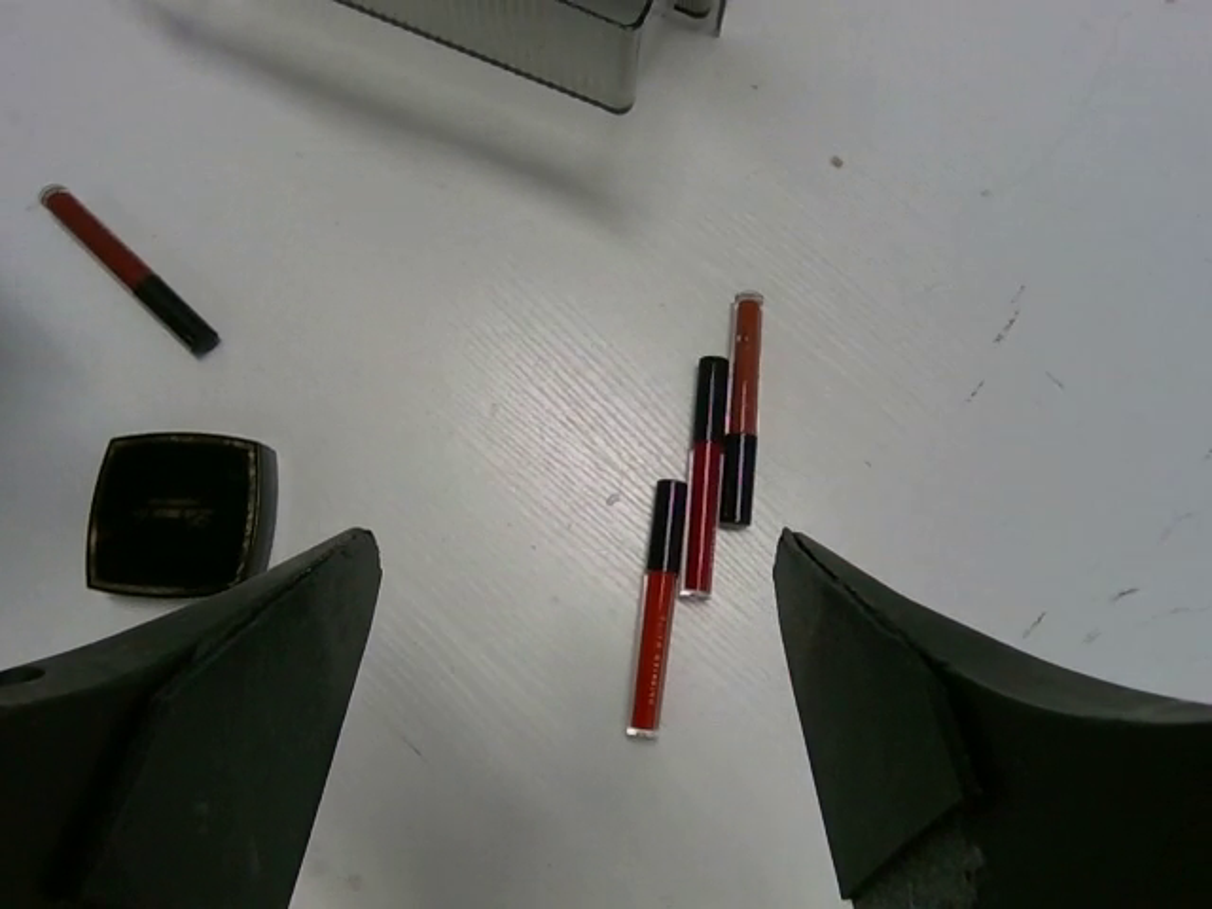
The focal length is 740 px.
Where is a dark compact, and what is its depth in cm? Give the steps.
Position in the image: (182, 500)
Edge pixels: (91, 515), (273, 515)
Size in pixels = 273 - 91 = 182 px
Physical size ~ 6.9 cm
Distance = focal length * physical size / size in pixels = 740 * 6.9 / 182 = 28.1 cm
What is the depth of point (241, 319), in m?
0.329
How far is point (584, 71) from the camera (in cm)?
28.4
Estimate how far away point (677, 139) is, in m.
0.355
